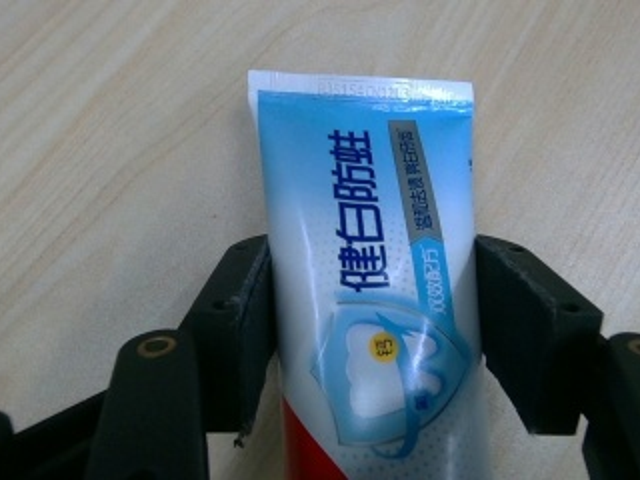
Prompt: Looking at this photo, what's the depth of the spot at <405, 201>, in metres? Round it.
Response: About 0.09 m

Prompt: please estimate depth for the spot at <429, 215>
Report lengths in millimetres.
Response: About 85 mm

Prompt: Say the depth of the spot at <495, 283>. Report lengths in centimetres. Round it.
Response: About 8 cm

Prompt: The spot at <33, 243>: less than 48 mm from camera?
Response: No

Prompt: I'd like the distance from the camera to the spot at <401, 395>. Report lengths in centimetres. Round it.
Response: About 7 cm

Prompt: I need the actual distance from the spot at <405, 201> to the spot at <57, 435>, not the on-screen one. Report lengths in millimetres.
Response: About 68 mm

